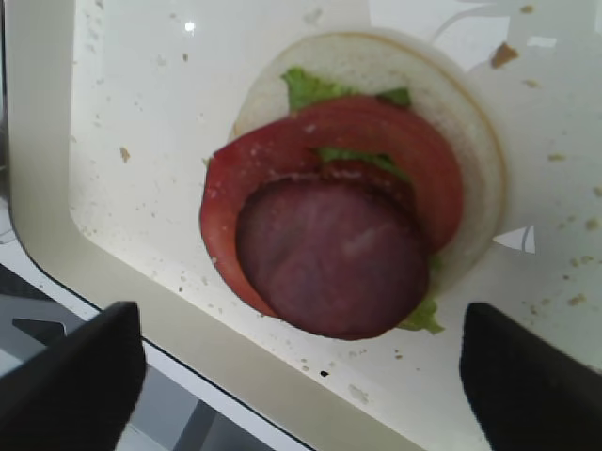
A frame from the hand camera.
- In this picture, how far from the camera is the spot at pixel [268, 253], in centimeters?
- The spot at pixel [268, 253] sits about 14.3 cm away.
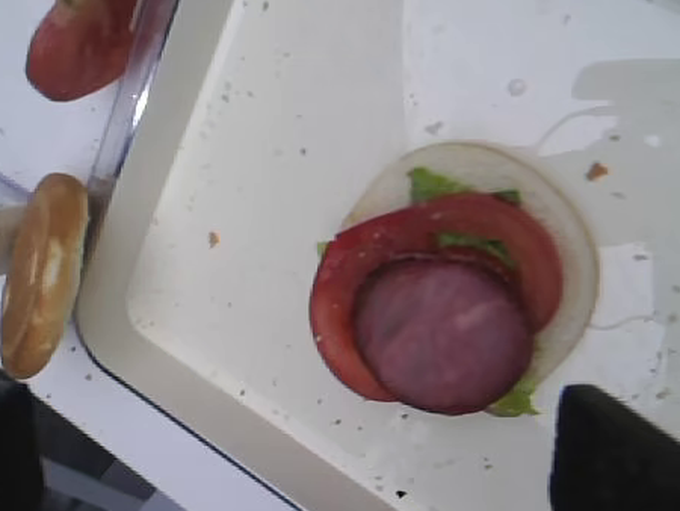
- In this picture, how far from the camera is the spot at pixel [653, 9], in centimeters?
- The spot at pixel [653, 9] sits about 24.0 cm away.
